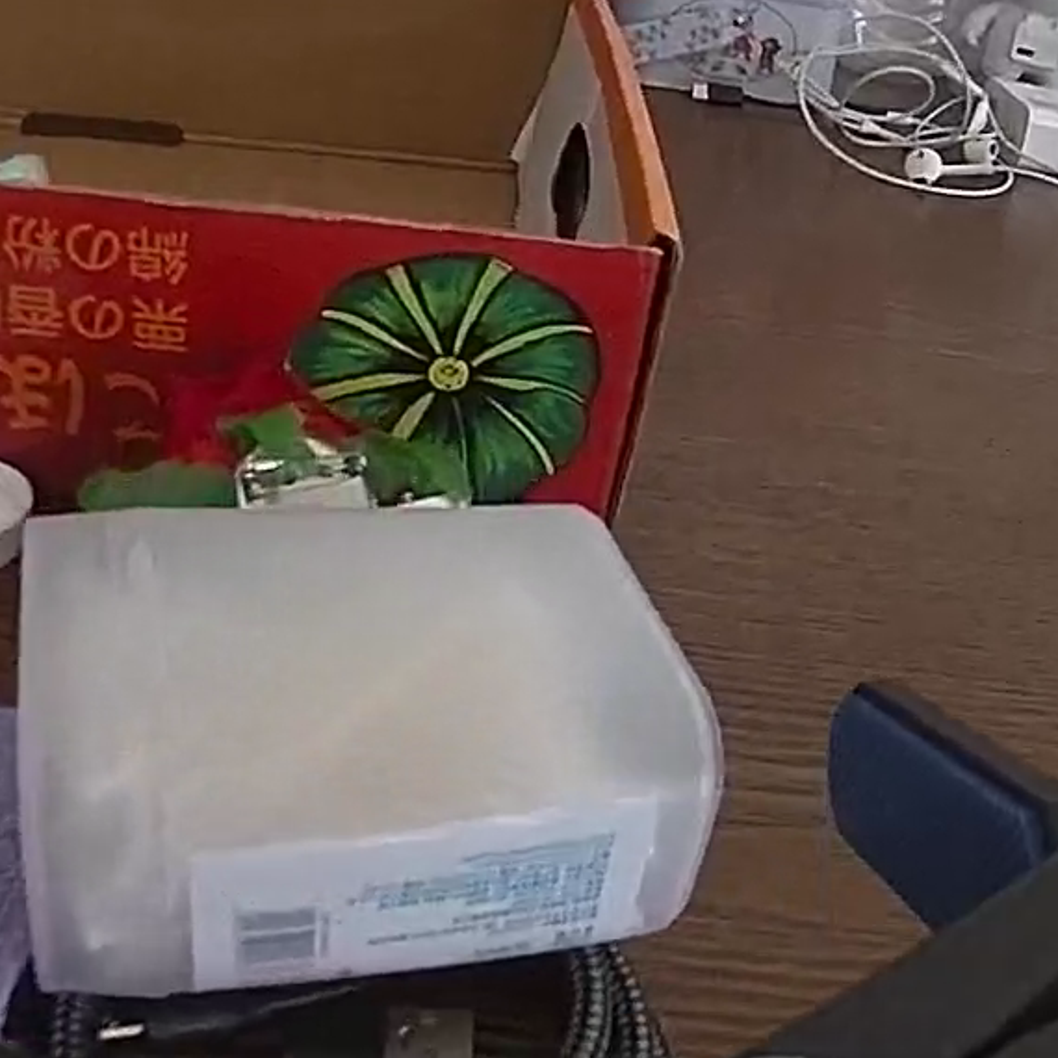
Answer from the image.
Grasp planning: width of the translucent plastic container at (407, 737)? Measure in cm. About 8.3cm, judging by the image.
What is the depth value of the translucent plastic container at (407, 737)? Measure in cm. That's 15.4cm.
